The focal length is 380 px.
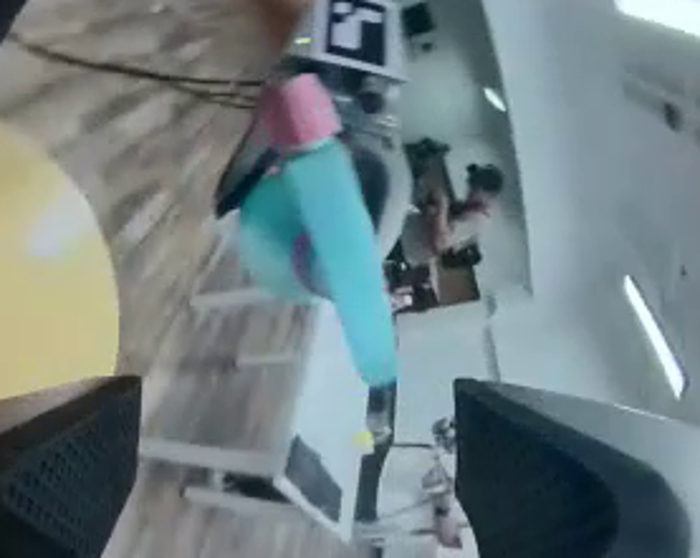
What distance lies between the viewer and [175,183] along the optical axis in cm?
194.3

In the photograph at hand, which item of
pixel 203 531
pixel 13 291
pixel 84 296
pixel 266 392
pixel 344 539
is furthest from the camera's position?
pixel 266 392

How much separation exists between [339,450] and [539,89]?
4.118m

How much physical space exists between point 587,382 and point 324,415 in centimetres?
467.6

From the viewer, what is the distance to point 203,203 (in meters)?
2.173

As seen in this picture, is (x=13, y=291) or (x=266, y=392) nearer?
(x=13, y=291)

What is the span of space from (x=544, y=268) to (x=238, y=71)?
4875mm

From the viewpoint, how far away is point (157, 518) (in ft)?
4.940

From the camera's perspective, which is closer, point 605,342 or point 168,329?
point 168,329

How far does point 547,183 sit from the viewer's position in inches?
176.83

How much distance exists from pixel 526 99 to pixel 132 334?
4.343 metres

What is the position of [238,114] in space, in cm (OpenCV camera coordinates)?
(-87.3, -128.6, 273.3)

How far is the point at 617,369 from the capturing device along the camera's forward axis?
4.620 metres

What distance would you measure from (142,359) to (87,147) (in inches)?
39.12

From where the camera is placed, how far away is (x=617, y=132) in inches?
152.65

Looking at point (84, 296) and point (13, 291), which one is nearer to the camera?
point (13, 291)

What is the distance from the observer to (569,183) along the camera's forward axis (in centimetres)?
443.8

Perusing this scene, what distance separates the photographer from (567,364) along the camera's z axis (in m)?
4.986

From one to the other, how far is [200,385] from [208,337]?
268 mm

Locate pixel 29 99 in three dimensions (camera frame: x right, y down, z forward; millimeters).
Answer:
(-1266, -657, 1075)

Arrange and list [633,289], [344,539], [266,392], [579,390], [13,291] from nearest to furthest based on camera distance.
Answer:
[13,291], [344,539], [266,392], [633,289], [579,390]

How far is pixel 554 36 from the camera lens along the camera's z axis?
3291mm

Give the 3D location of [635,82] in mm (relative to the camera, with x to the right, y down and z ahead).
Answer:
(3121, -1898, 3280)
